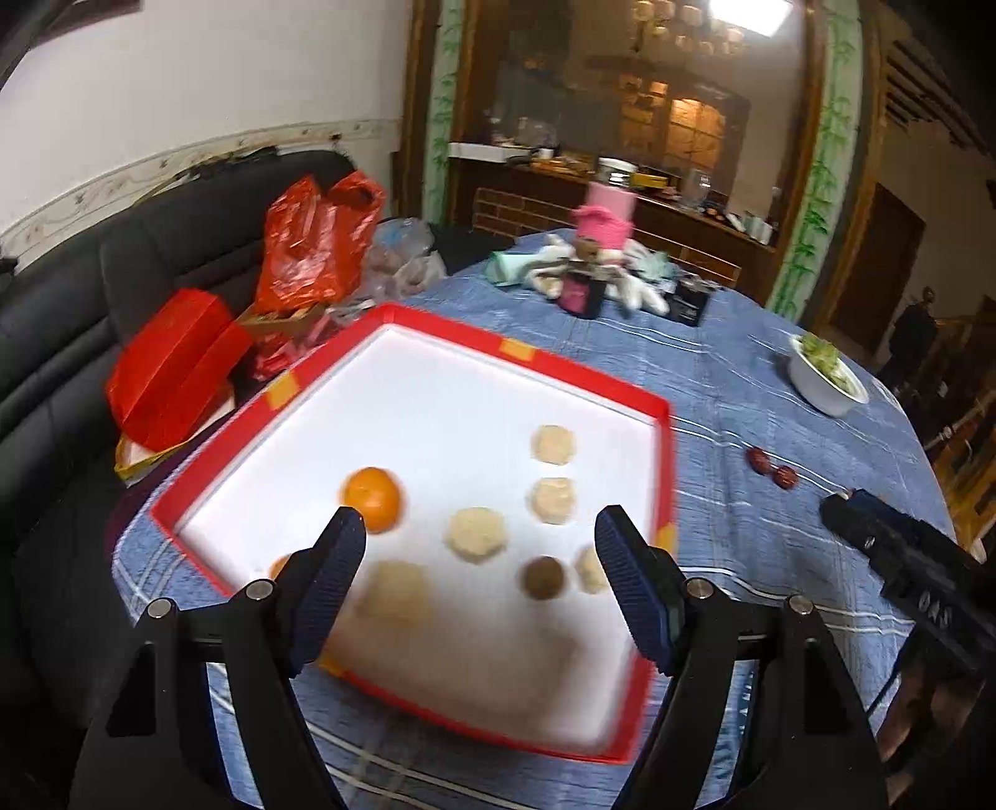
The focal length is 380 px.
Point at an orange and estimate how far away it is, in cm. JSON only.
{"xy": [371, 490], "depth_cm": 17.9}
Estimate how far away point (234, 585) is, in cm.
15.3
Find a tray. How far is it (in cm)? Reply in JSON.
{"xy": [434, 400], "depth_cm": 27.8}
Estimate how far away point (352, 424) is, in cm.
24.9
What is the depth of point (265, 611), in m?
0.06
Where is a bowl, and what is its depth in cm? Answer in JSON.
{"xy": [807, 381], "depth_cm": 35.8}
